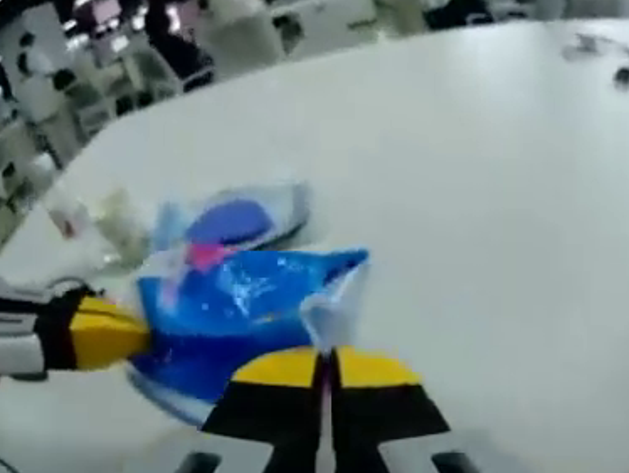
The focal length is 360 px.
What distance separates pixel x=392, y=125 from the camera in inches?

Around 21.7 in.

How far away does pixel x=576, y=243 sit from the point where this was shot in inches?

Around 11.4 in.

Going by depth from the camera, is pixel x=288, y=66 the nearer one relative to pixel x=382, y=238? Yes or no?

No.

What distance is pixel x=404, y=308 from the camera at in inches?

Around 11.8 in.

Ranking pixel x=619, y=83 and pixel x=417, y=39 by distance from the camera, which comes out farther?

Pixel x=417, y=39.

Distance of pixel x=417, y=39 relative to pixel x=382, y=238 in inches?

Around 33.9 in.

